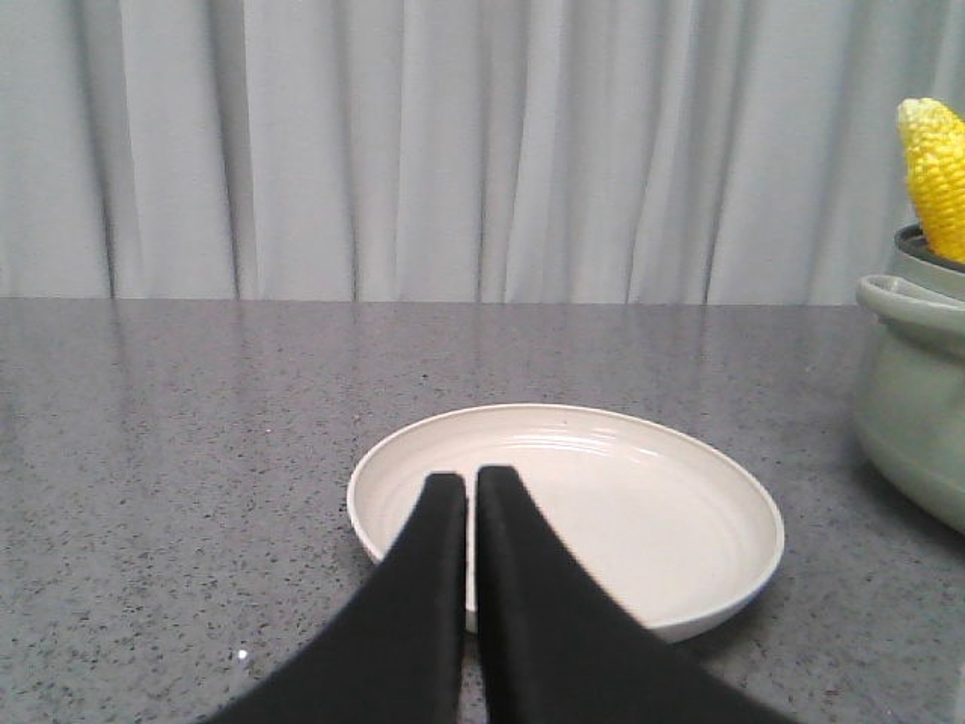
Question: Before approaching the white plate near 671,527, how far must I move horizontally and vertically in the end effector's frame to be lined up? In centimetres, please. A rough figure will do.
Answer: It's 10 centimetres right and 15 centimetres down.

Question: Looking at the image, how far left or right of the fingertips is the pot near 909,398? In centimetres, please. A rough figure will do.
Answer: Around 22 centimetres right.

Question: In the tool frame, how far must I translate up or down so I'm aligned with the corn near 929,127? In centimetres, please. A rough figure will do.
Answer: It's 3 centimetres up.

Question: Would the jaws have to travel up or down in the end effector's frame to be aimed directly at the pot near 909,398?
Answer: The gripper should go down.

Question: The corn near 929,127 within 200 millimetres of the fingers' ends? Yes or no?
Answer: no

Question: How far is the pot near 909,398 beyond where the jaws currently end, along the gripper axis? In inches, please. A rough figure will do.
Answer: Around 9 inches to go.

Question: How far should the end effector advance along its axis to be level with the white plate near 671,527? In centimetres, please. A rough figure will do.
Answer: About 20 centimetres, forward only.

